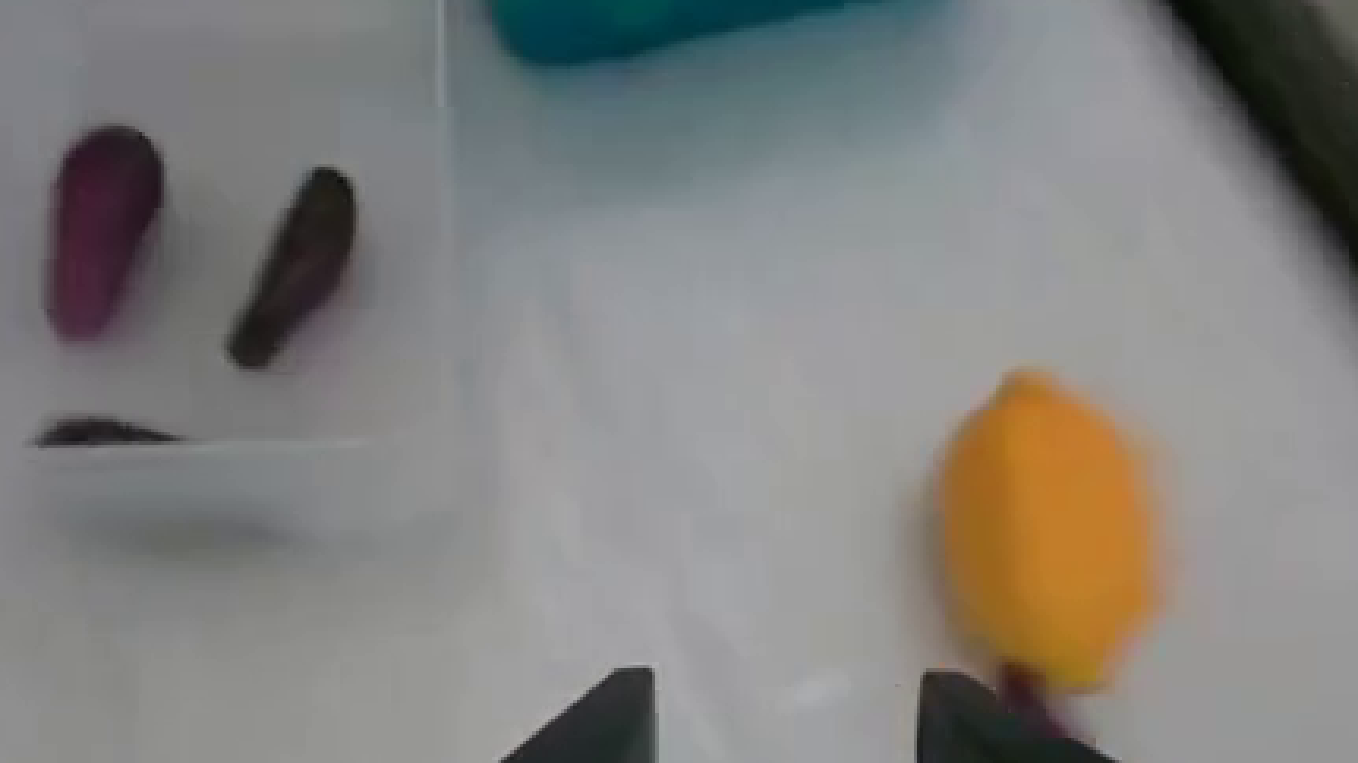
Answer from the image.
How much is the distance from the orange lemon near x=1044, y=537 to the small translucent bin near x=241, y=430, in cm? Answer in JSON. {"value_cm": 20.8}
